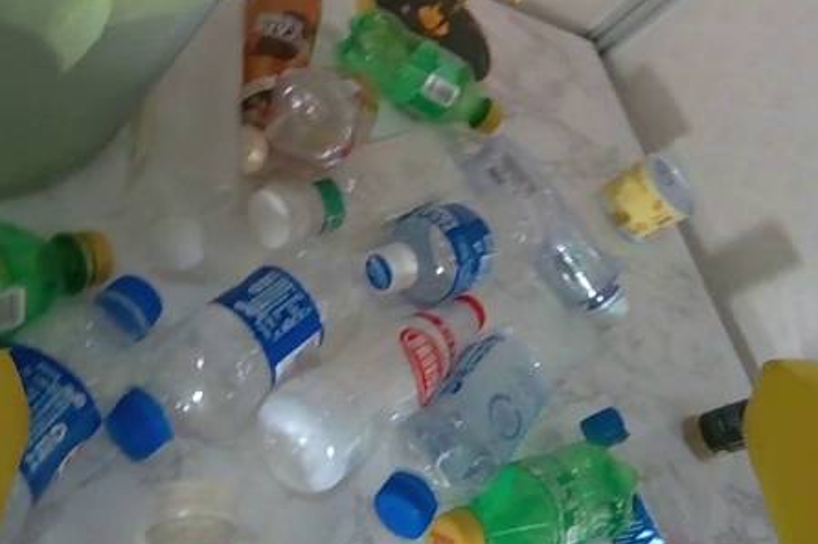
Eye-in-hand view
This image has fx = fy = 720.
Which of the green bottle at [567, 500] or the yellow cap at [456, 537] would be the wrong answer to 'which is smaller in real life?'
The green bottle.
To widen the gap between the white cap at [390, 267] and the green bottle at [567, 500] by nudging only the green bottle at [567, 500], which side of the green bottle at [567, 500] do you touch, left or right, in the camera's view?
Left.
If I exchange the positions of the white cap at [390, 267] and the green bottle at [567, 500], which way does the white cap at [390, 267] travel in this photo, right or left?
Right.
